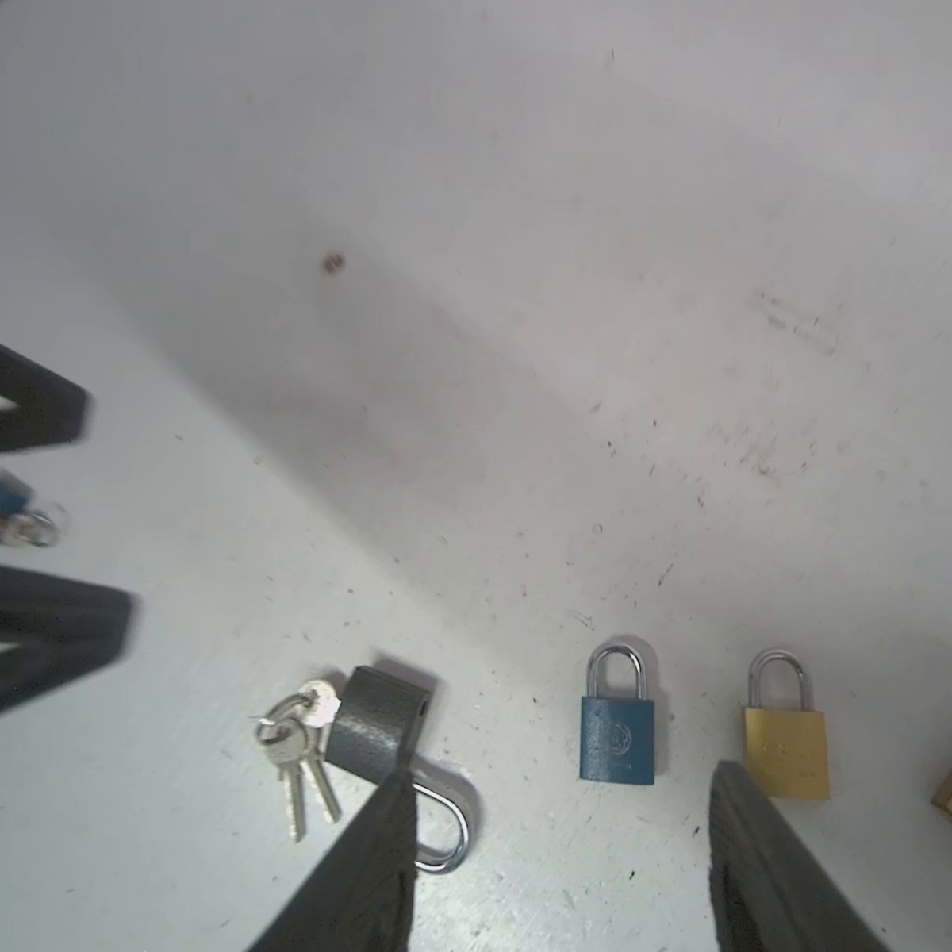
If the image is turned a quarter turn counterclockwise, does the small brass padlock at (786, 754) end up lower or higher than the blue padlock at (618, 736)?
Higher.

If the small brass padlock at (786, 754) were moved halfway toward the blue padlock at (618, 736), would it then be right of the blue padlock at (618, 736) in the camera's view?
Yes.

